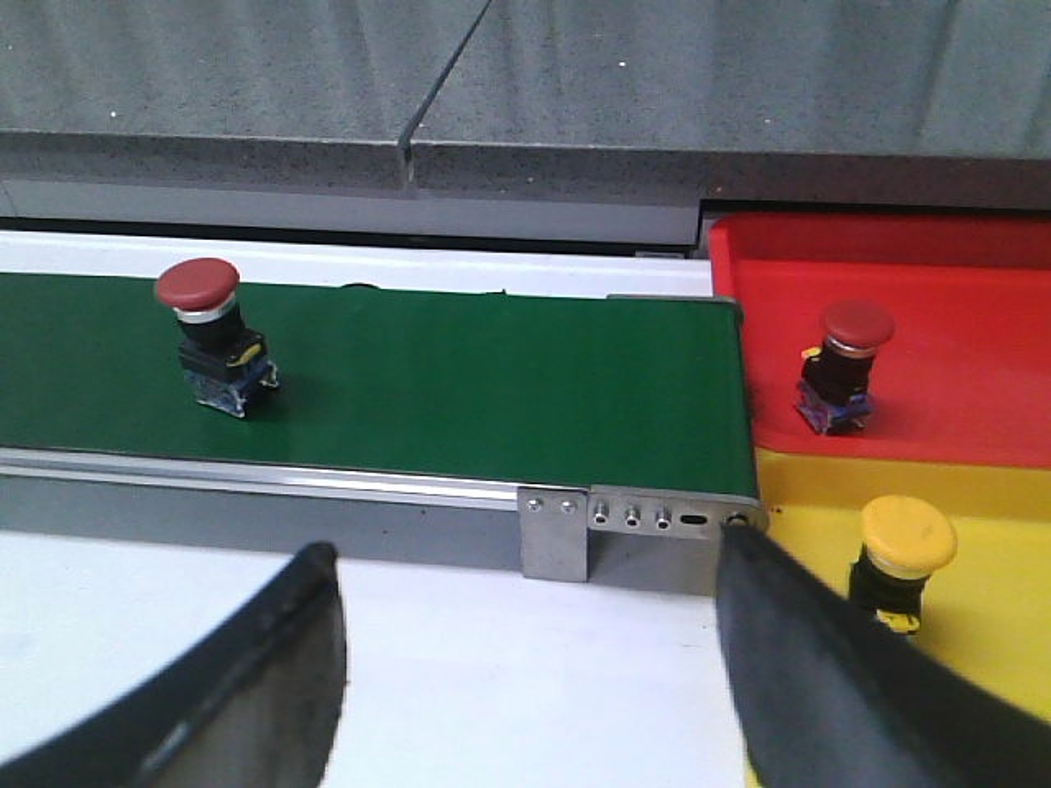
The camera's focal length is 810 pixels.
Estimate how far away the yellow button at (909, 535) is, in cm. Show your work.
Physical size ≈ 3.5 cm
Endpoints: (909, 498), (909, 578)
Apparent size = 578 − 498 = 80 px
Distance = focal length × physical size ÷ apparent size = 810 × 3.5 ÷ 80 = 35.4 cm
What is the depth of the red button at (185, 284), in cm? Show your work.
Physical size ≈ 3.7 cm
Endpoints: (156, 284), (237, 284)
Apparent size = 237 − 156 = 81 px
Distance = focal length × physical size ÷ apparent size = 810 × 3.7 ÷ 81 = 37.0 cm
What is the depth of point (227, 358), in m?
0.393
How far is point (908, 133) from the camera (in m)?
0.573
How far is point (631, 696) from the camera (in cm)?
36.7
